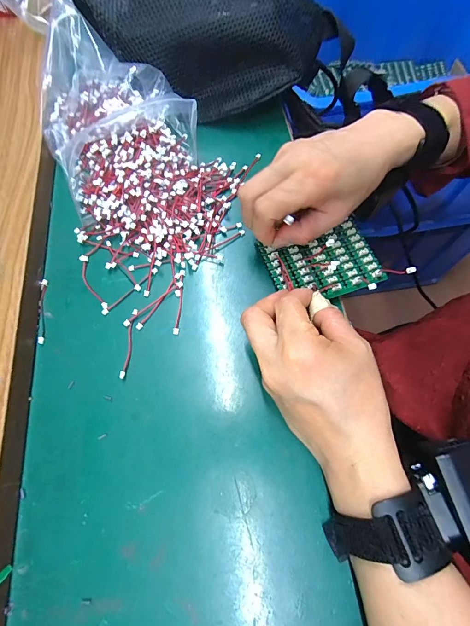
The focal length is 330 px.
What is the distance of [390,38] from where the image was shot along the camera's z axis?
2.581ft

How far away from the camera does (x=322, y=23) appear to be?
31.0 centimetres

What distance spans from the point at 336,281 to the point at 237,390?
0.387ft

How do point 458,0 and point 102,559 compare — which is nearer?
point 102,559

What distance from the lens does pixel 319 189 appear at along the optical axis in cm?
22.1

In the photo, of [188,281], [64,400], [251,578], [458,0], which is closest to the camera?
[251,578]

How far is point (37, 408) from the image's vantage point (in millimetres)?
243

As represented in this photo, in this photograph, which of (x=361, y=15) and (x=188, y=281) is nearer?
(x=188, y=281)

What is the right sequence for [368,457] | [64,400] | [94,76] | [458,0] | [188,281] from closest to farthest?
[368,457], [64,400], [188,281], [94,76], [458,0]

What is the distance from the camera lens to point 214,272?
29.2 cm

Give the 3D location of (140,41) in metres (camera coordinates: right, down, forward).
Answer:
(-0.090, -0.259, 0.315)

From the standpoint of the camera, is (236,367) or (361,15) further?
(361,15)

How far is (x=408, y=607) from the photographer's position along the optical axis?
0.529 feet

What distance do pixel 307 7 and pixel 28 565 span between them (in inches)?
19.35

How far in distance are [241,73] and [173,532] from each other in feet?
1.29

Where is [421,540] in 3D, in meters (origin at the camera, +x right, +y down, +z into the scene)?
(0.094, 0.114, 0.166)

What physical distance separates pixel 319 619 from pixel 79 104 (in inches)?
18.22

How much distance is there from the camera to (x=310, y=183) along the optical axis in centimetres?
22.0

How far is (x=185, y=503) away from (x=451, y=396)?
0.27 m

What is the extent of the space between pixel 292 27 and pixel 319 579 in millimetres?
439

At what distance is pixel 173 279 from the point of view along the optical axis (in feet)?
0.93

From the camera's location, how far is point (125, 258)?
0.30m

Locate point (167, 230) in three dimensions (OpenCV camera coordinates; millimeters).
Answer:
(-58, -71, 287)
